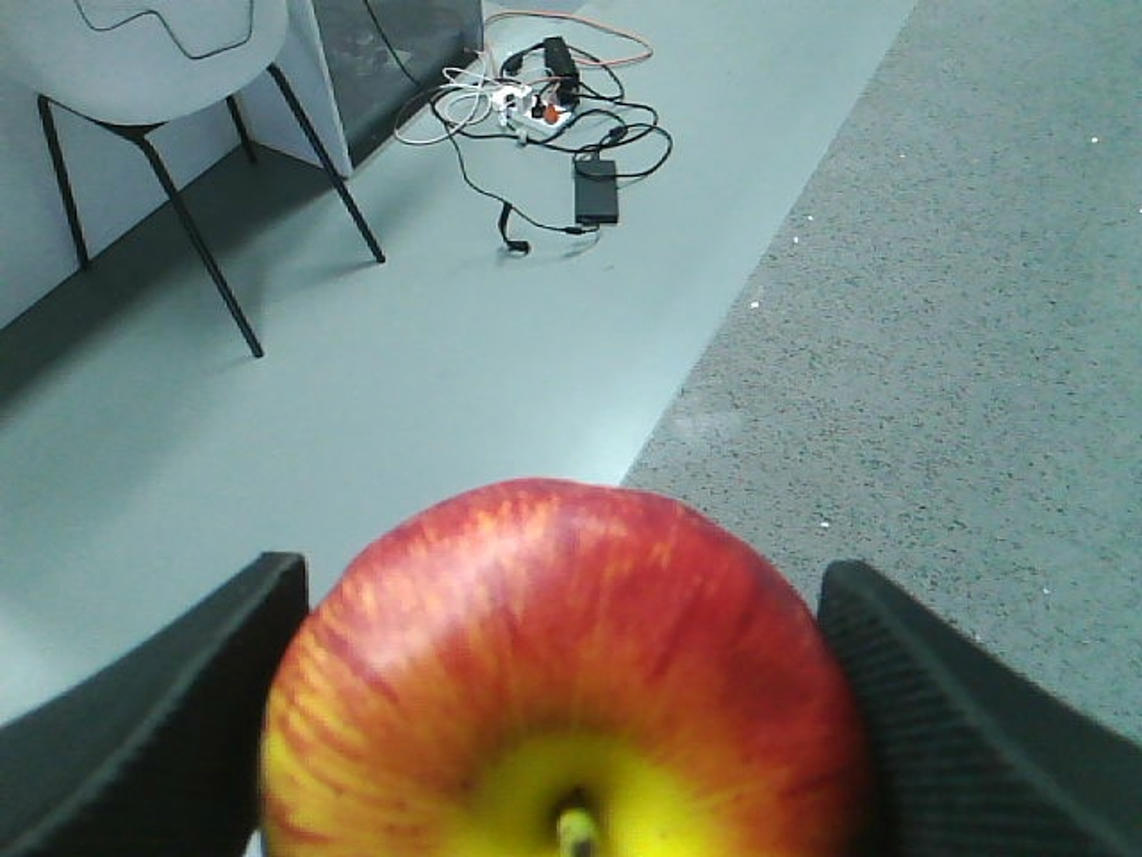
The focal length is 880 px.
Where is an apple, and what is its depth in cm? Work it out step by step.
Pixel: (554, 668)
Opposite edges: (279, 667), (839, 667)
Size in the image = 839 - 279 = 560 px
Actual size ~ 6.2 cm
Depth = focal length * actual size / size in the image = 880 * 6.2 / 560 = 9.7 cm
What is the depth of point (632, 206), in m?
2.089
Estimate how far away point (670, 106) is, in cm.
233.5
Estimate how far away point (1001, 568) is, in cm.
55.1
